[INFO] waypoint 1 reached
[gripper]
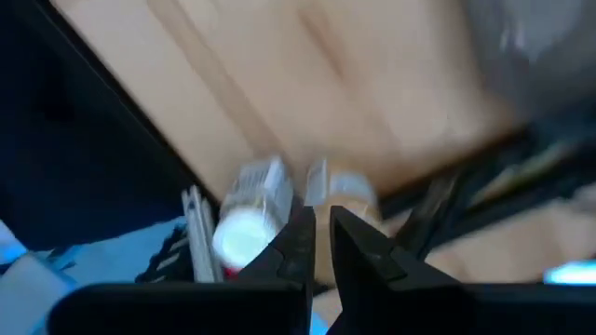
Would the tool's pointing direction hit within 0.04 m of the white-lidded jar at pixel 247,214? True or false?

False.

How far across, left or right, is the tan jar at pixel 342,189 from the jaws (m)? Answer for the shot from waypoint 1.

0.024 m to the right.

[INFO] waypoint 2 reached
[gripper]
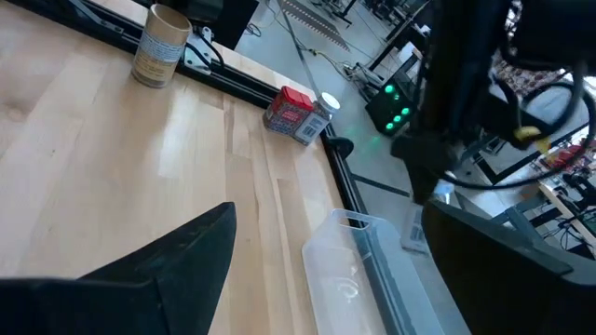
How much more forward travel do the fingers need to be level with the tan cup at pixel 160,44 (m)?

0.374 m.

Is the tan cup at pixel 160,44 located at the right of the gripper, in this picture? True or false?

False.

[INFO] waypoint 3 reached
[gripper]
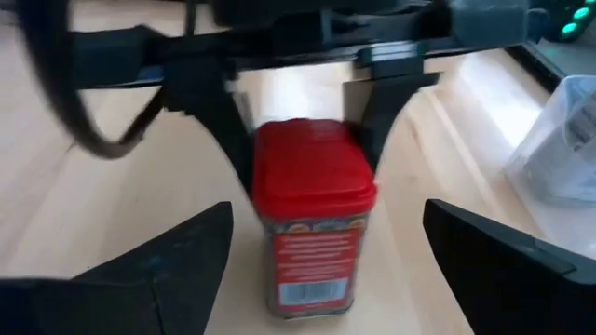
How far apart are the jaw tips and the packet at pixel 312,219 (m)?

0.007 m.

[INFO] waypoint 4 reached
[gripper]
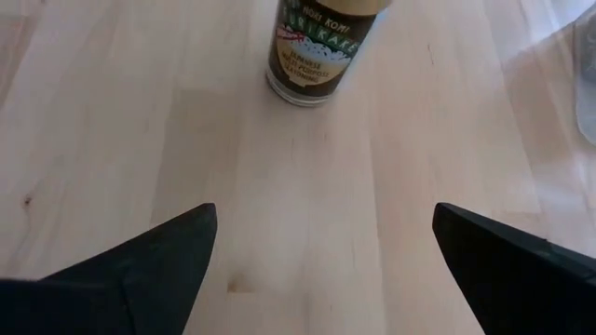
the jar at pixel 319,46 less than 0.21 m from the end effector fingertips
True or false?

True.

